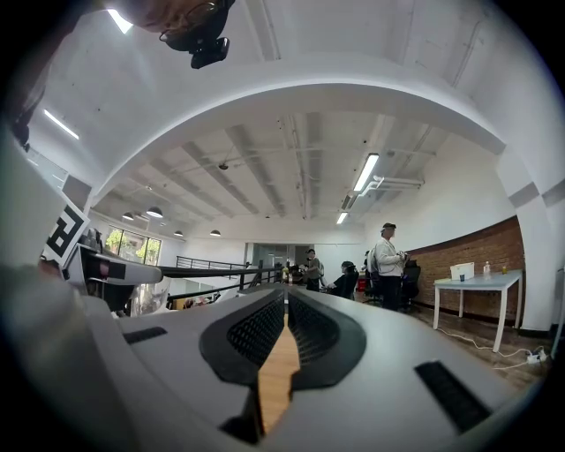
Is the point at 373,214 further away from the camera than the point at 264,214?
Nope.
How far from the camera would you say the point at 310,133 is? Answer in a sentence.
The camera depth at the point at 310,133 is 2.36m.
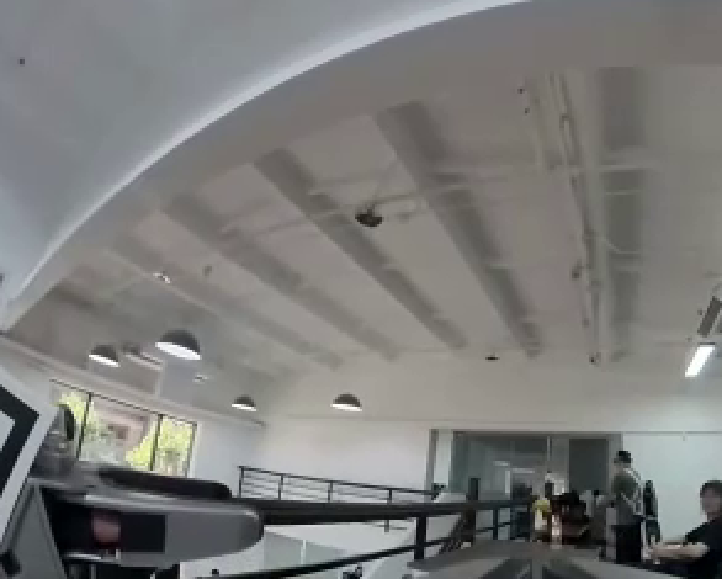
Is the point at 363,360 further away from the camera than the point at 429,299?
Yep.
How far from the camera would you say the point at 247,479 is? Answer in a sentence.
The camera depth at the point at 247,479 is 7.54m.
